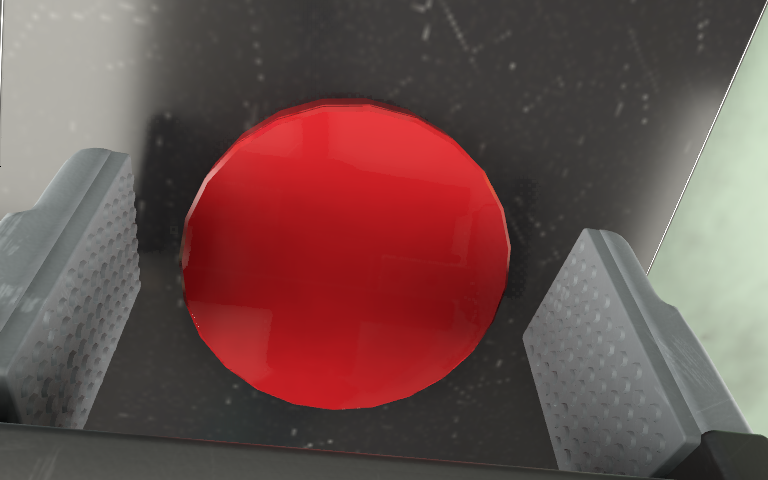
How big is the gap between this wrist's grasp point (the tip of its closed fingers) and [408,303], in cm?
1.9

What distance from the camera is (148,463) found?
2.36 inches

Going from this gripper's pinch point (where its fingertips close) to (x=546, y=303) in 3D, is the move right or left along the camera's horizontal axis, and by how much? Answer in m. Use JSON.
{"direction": "right", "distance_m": 0.046}

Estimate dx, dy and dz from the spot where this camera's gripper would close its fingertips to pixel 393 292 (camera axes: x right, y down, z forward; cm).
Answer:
(0.9, 0.8, 0.7)

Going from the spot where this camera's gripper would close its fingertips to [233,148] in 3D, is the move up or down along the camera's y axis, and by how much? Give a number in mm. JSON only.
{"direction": "up", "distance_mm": 24}

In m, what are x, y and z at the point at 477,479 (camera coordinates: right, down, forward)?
(0.011, 0.028, 0.067)

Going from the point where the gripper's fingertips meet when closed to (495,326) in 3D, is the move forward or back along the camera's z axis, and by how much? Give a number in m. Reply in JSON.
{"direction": "forward", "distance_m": 0.032}

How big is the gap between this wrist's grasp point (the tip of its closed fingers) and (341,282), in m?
0.008

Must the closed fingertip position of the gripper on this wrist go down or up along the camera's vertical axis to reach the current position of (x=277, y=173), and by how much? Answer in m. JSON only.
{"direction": "up", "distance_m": 0.019}

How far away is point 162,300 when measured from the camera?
0.487 feet

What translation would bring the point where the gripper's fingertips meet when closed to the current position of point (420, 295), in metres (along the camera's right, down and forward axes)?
(0.015, 0.009, 0.008)

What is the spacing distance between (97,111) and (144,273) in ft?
0.13

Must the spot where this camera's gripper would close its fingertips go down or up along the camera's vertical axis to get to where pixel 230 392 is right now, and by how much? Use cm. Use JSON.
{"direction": "down", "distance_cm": 3.8}

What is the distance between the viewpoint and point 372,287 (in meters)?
0.14

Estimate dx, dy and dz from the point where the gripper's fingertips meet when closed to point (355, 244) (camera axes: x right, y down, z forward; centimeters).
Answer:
(0.0, -0.3, 0.2)

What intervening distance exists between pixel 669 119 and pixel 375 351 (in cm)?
9.5

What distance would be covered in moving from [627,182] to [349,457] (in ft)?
0.38

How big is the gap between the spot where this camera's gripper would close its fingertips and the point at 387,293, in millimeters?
13

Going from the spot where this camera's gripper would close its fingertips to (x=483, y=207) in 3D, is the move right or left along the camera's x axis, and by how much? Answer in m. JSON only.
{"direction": "right", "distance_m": 0.029}

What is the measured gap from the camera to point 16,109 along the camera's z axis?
0.13m
